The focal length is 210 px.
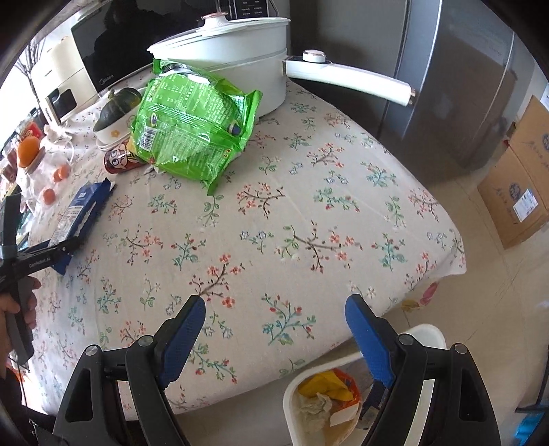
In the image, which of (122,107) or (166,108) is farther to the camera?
(122,107)

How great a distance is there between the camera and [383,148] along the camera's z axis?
0.274m

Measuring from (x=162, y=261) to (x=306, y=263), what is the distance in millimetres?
157

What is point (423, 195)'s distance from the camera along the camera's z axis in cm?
23.2

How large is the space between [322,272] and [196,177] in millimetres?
188

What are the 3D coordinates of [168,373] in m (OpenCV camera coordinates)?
(-0.040, 0.050, 0.060)

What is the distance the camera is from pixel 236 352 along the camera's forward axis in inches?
6.59

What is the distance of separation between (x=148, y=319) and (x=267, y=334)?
12.7 cm

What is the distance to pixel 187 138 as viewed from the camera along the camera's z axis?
0.727 feet

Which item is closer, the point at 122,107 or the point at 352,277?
the point at 352,277

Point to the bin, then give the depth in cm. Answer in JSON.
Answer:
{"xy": [291, 387], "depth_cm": 19.0}

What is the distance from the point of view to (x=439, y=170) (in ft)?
1.681

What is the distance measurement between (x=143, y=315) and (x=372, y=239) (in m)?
0.259

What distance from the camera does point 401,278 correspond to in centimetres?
18.7

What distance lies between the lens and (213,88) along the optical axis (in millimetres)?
192

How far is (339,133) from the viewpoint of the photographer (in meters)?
0.295

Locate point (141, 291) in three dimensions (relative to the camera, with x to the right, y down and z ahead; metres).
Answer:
(-0.150, 0.056, 0.197)

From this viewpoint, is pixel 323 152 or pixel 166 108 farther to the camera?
pixel 323 152
